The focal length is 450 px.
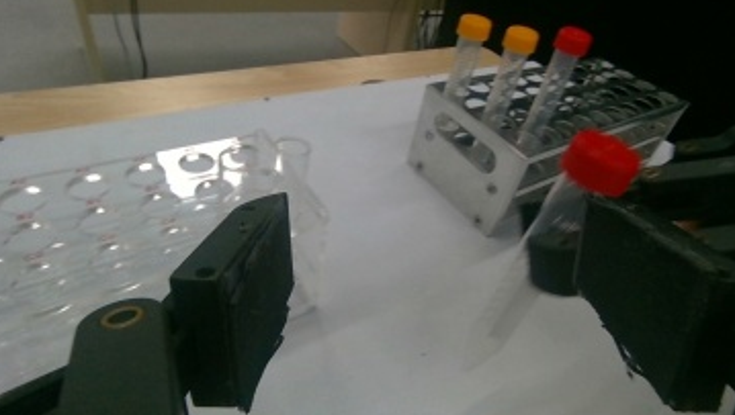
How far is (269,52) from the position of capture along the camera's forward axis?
2.122m

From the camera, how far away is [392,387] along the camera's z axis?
0.229 metres

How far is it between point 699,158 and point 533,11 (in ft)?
4.291

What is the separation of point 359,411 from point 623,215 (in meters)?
0.173

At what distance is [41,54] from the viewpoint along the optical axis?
1.775m

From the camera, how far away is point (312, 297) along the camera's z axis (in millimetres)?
251

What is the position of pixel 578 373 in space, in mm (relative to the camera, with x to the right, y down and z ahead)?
(123, 97, 251)

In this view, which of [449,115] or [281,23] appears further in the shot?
[281,23]

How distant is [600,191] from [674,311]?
0.058m

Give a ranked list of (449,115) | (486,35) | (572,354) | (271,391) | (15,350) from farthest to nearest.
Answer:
(449,115), (486,35), (572,354), (271,391), (15,350)

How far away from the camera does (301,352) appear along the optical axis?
0.775 feet

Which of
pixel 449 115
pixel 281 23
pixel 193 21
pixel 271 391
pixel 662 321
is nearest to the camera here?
pixel 662 321

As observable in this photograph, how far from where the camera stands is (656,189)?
148 millimetres

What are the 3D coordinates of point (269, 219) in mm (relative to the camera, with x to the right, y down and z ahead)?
(-19, 2, 89)

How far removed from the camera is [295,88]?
0.491 meters

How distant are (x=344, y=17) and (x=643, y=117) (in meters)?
2.155

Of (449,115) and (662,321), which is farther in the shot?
(449,115)

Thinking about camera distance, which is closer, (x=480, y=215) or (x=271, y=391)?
(x=271, y=391)

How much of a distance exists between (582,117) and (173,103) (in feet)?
1.195

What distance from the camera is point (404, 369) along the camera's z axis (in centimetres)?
23.8

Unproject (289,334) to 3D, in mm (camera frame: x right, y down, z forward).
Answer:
(-42, 69, 243)

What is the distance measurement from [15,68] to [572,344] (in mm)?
2068

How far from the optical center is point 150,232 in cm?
19.1
